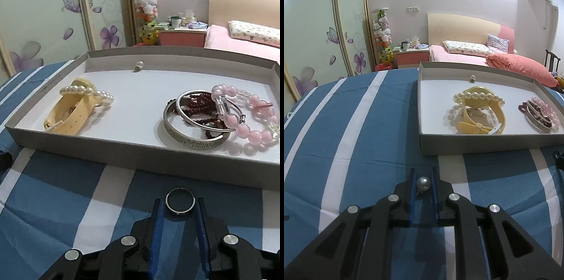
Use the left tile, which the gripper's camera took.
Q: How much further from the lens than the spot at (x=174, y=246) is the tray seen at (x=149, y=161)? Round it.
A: 3 centimetres.
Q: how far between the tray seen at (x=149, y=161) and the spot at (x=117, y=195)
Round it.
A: 4 centimetres.
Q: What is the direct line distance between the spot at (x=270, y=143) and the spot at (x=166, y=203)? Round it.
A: 12 centimetres.
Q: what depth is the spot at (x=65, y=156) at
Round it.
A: 18 centimetres.
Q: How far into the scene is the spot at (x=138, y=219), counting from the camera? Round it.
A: 12 centimetres.
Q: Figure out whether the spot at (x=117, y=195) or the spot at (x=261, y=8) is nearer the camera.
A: The spot at (x=117, y=195).
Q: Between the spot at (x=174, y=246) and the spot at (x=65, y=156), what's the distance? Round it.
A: 13 centimetres.
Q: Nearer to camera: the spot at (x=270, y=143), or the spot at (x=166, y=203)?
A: The spot at (x=166, y=203).
